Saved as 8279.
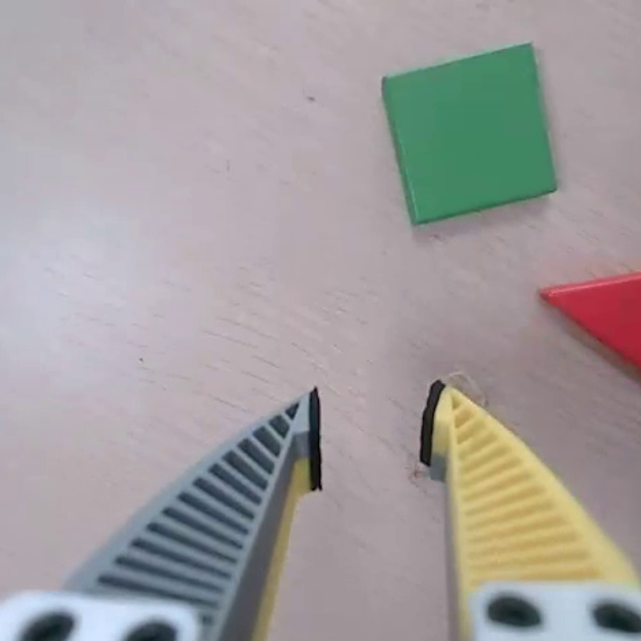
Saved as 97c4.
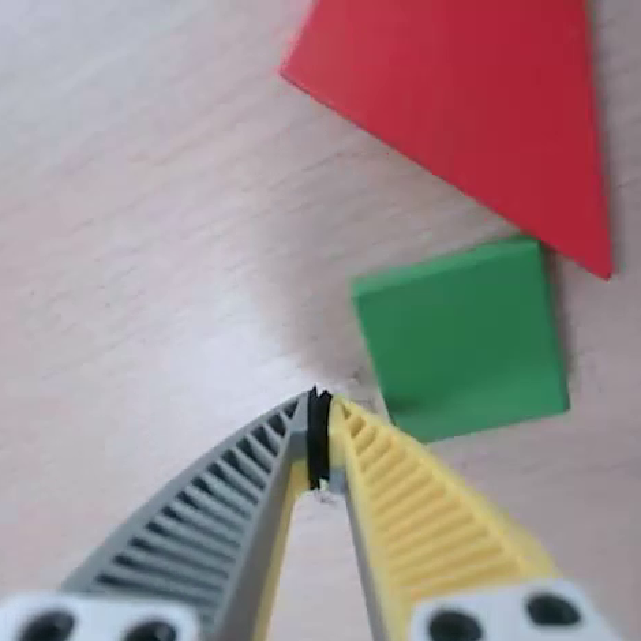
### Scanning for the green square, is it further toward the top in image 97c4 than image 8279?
no

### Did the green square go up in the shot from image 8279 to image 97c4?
no

